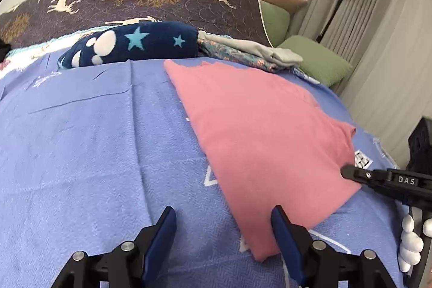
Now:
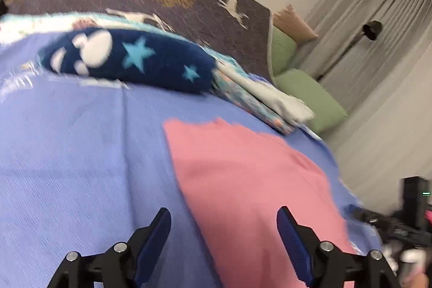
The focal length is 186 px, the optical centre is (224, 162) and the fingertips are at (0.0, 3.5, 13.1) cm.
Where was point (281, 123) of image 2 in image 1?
[263, 62]
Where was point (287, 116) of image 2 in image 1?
[267, 55]
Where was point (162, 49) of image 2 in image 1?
[153, 29]
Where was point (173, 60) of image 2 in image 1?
[163, 35]
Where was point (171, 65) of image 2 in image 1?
[163, 38]
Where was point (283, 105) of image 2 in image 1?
[261, 48]
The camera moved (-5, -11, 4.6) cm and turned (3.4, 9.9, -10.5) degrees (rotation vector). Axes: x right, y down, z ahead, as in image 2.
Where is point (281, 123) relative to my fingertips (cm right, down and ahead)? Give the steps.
Same point in image 1: (263, 62)
Lens distortion: too large to triangulate
Estimated depth ≈ 34.0 cm
Right of the camera ≈ 11.0 cm
Down from the camera ≈ -7.4 cm
From the fingertips = (right, down, depth) − fingertips = (11.0, -7.4, 34.0) − (0.0, 3.5, 13.1) = (11.0, -10.9, 20.9) cm
Between the fingers? no
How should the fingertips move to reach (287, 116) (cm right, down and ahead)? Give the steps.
Same point in image 1: (267, 55)
Lens distortion: too large to triangulate
Estimated depth ≈ 32.7 cm
Right of the camera ≈ 11.8 cm
Down from the camera ≈ -8.6 cm
From the fingertips = (right, down, depth) − fingertips = (11.8, -8.6, 32.7) − (0.0, 3.5, 13.1) = (11.8, -12.1, 19.6) cm
Between the fingers? no
